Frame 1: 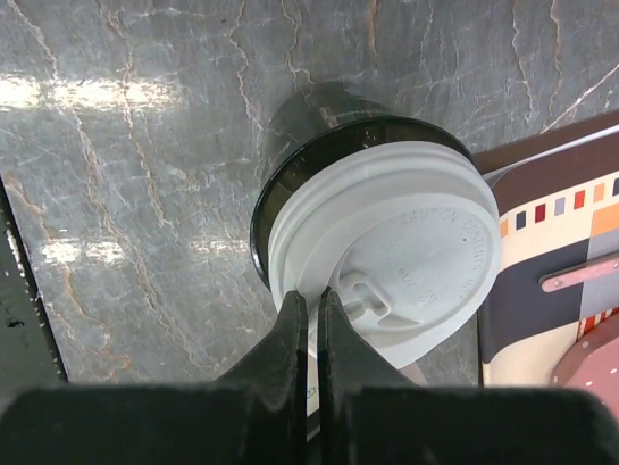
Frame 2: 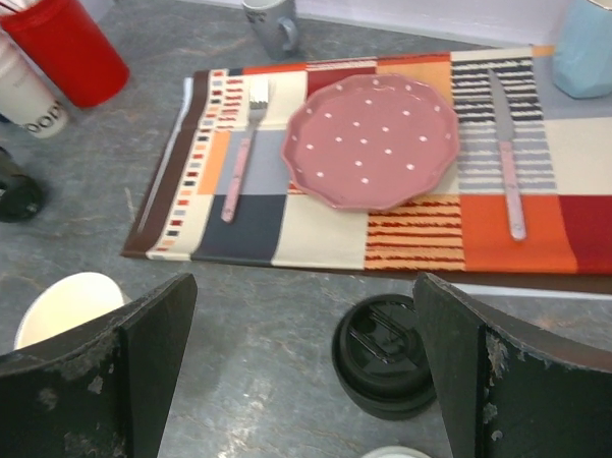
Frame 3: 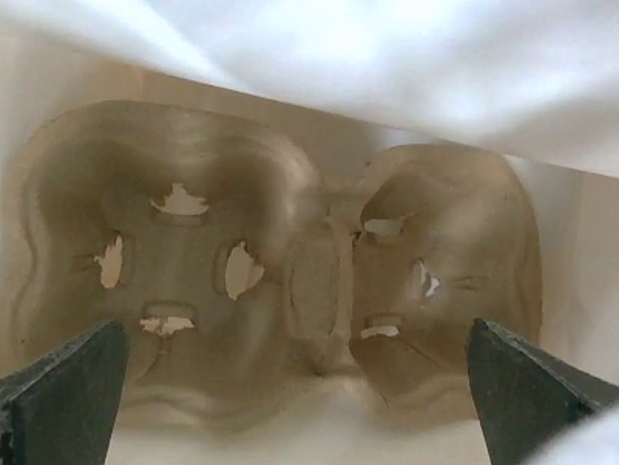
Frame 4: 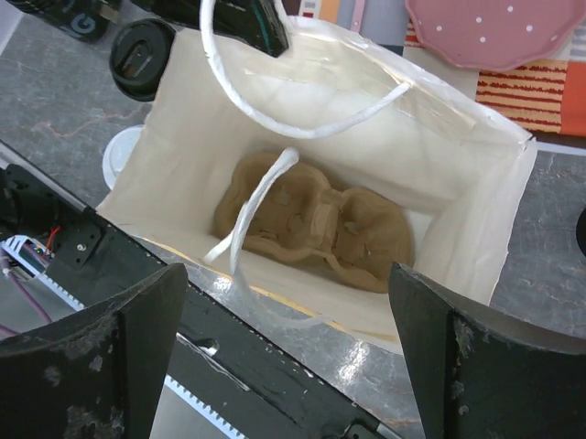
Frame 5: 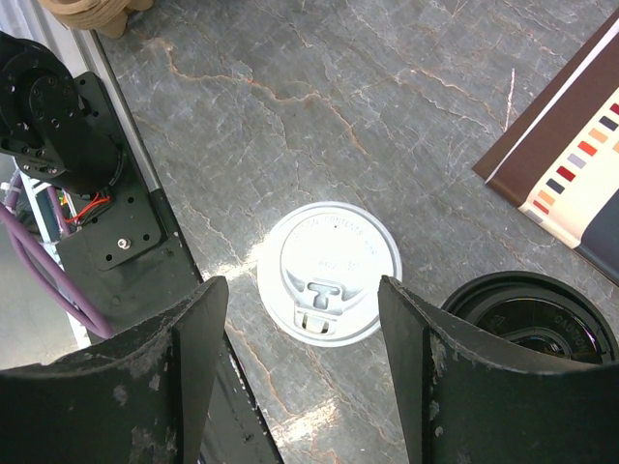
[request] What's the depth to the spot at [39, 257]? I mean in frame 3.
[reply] 183mm
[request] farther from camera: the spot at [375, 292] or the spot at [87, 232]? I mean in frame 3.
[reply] the spot at [375, 292]
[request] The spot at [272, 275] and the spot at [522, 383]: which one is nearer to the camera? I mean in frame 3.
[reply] the spot at [522, 383]
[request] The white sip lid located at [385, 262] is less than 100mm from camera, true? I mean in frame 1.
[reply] nope
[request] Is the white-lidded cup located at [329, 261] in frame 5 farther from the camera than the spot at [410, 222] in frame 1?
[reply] yep
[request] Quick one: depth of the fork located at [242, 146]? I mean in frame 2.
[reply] 493mm
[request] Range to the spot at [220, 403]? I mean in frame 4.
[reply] 452mm
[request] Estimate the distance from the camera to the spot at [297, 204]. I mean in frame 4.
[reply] 395mm
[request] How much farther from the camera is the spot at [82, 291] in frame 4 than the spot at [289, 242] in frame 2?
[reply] 84mm
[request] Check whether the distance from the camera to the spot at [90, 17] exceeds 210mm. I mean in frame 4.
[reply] yep
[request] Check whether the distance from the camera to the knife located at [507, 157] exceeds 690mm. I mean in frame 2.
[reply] nope
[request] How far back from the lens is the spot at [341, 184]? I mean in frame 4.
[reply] 389mm
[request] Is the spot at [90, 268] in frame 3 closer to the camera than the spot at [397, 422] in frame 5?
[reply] yep
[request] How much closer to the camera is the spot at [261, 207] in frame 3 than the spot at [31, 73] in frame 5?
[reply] 36mm
